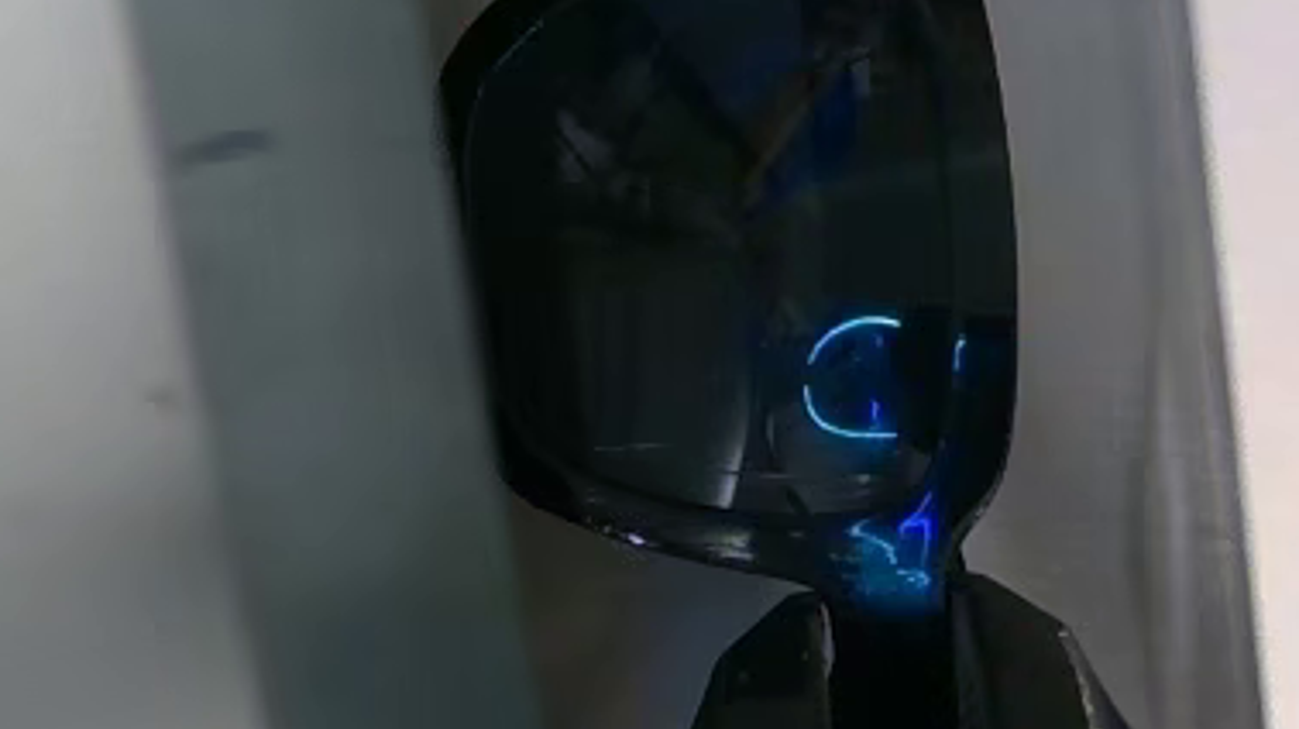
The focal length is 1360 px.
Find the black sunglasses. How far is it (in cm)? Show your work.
Position in the image: (747, 263)
Opposite edges: (471, 266), (1007, 182)
Span in the image = sqrt((1007 - 471)^2 + (266 - 182)^2) = 543 px
True span: about 5.0 cm
Depth = focal length * true span / span in the image = 1360 * 5.0 / 543 = 12.5 cm
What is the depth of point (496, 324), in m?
0.128
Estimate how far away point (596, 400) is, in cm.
12.6
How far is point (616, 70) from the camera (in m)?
0.122
